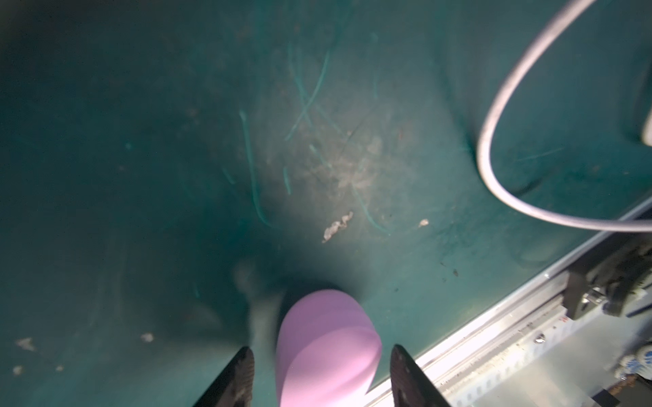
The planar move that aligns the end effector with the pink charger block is 0.003 m right and 0.014 m up.
